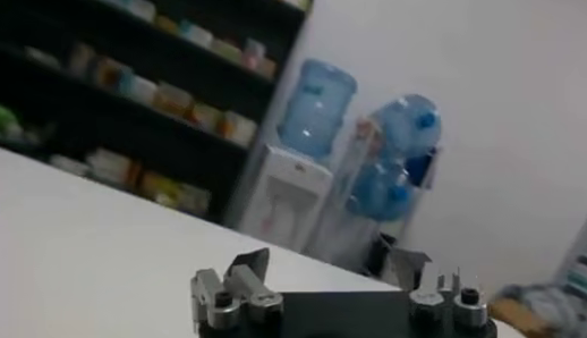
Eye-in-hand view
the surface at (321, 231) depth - 2.0 m
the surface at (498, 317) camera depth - 2.0 m
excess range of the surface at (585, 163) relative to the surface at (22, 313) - 1.8 m
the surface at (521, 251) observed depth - 2.2 m
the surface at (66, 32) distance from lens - 1.7 m
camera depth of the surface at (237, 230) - 1.6 m
